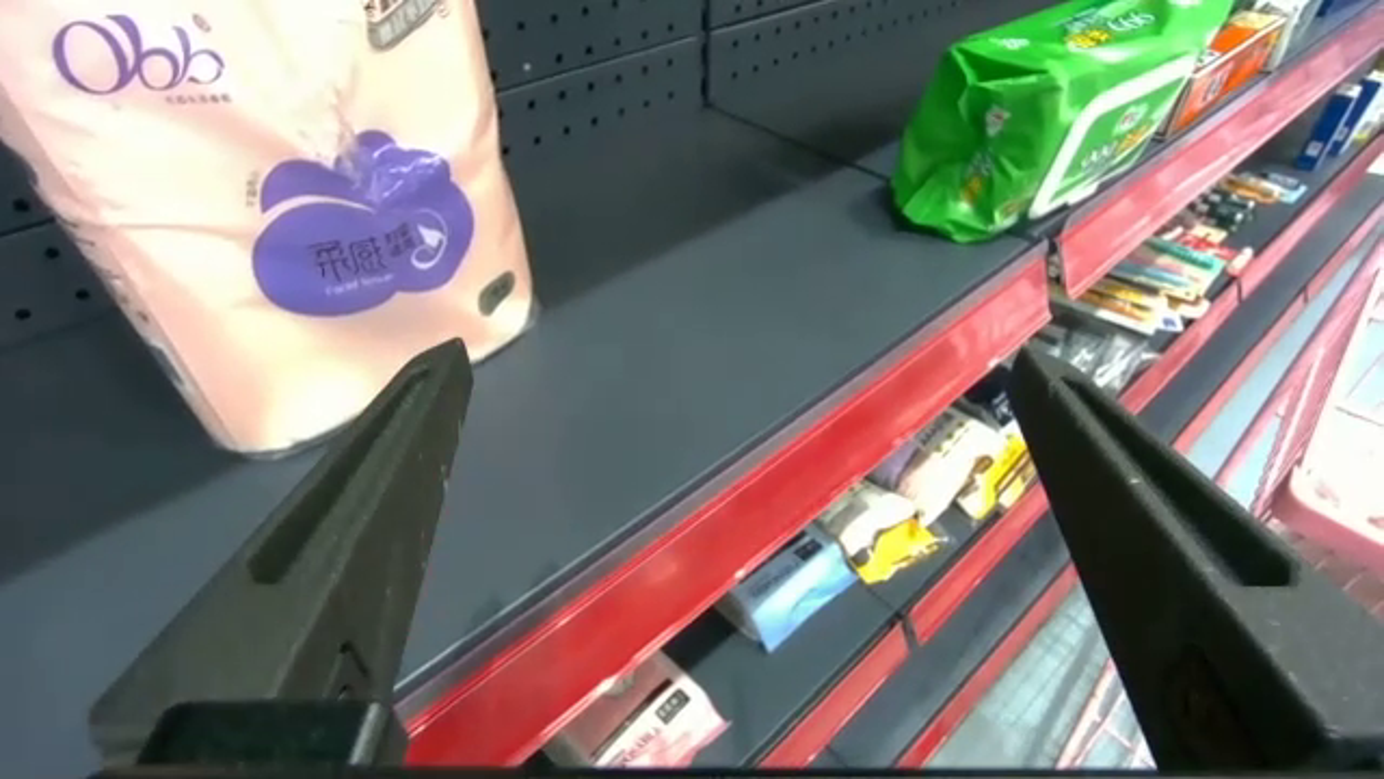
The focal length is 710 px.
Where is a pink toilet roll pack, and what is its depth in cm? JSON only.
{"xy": [303, 217], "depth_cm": 25.8}
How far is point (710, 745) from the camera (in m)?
0.621
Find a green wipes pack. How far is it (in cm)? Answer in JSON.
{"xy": [1062, 120], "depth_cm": 36.1}
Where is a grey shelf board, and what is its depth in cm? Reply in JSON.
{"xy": [714, 325], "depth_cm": 36.6}
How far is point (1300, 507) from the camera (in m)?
0.536
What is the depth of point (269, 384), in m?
0.291
